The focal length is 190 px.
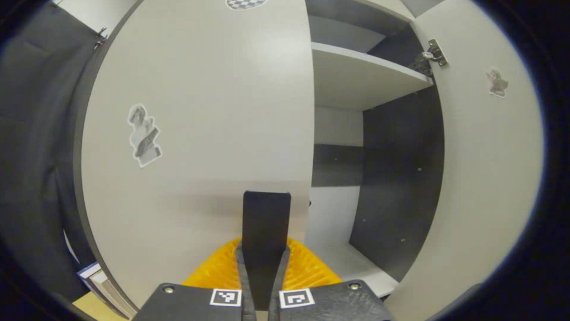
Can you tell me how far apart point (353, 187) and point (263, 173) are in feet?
1.34

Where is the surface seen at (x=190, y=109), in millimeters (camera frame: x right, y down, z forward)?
(-81, -50, 144)

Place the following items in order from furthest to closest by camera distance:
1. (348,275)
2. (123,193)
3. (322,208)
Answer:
(322,208)
(348,275)
(123,193)

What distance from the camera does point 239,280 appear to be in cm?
8.4

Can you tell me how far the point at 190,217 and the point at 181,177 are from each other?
0.137ft

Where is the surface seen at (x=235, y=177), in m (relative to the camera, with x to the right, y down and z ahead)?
(-0.040, 0.016, 0.151)

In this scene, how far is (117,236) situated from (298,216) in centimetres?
19.8

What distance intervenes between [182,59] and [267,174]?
0.15m

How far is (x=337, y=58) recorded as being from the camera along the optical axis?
0.21 meters

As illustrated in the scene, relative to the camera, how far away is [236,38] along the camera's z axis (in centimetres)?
14.7

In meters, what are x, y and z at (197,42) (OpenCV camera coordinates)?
(-0.084, -0.135, 0.141)

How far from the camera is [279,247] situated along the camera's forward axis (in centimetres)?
12.0

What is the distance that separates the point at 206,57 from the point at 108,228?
23.7cm

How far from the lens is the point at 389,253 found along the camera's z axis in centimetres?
34.2

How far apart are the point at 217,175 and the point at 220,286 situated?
9.9 cm

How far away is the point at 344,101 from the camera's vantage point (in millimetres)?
422

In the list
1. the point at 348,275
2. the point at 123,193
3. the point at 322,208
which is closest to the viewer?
the point at 123,193

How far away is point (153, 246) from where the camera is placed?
5.45 inches

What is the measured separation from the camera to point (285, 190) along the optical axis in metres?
0.16

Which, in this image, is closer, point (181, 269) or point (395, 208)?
point (181, 269)

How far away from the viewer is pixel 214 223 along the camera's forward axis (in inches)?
5.83

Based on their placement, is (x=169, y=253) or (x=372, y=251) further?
(x=372, y=251)

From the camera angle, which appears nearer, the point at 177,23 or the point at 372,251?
the point at 177,23
